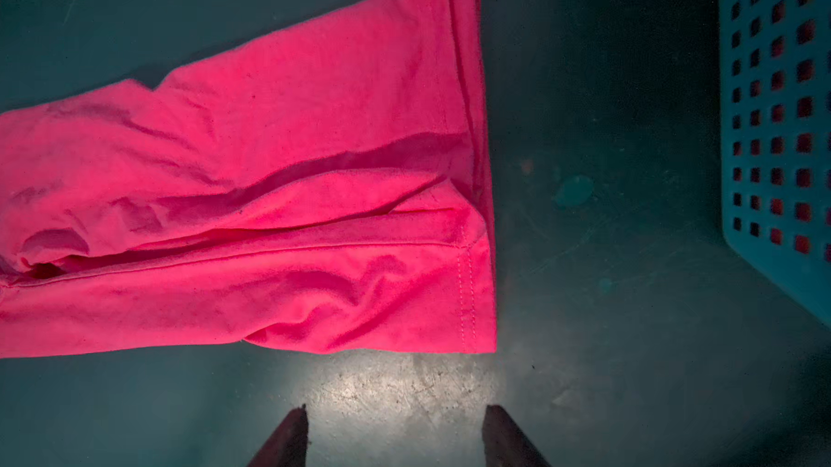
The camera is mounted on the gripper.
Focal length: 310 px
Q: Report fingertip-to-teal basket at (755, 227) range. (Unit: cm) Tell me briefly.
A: Around 17.6cm to the teal basket.
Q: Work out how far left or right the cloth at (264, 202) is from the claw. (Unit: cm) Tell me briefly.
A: Probably 7.6cm left.
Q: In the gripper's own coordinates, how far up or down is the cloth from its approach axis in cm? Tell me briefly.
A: About 2.8cm up.
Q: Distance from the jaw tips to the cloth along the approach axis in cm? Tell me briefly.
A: Close to 12.8cm.
